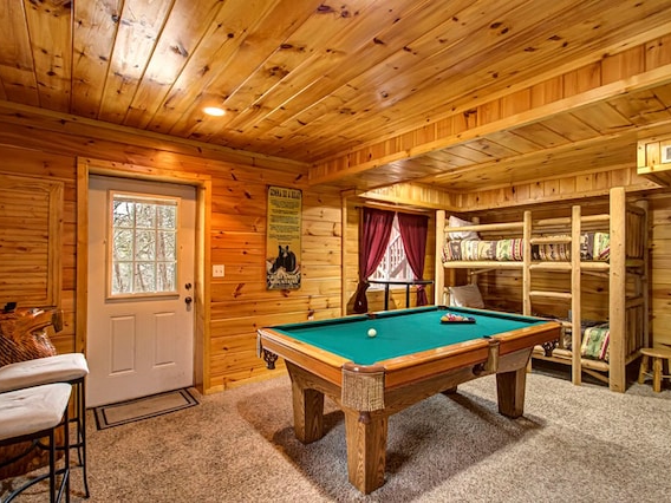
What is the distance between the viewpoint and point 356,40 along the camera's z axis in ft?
5.76

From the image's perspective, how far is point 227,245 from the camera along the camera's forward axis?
11.3ft

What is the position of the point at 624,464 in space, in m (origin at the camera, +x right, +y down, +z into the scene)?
(1.76, 1.30, 2.20)

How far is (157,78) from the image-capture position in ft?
6.94

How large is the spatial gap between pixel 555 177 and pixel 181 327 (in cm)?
473

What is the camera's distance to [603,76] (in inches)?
74.3

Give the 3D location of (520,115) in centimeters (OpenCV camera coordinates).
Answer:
(113, -84, 220)

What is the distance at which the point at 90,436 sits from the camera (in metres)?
2.44

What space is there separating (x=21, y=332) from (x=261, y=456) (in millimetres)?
1700

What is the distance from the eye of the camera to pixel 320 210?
164 inches

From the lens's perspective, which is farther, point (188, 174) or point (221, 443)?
point (188, 174)

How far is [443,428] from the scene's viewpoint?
2646mm

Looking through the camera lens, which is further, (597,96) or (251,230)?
(251,230)

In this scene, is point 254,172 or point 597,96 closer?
point 597,96

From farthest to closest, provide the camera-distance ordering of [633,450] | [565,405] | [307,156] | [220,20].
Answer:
[307,156] > [565,405] > [633,450] > [220,20]

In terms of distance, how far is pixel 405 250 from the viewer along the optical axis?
5.32m

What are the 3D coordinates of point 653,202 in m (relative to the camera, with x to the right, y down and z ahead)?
(3.71, -0.57, 4.23)

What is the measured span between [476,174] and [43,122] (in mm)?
4407

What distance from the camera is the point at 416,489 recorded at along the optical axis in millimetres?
1934

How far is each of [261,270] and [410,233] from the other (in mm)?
2597

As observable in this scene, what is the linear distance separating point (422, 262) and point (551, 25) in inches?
159

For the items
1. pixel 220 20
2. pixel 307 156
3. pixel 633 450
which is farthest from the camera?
pixel 307 156

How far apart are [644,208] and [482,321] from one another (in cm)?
289
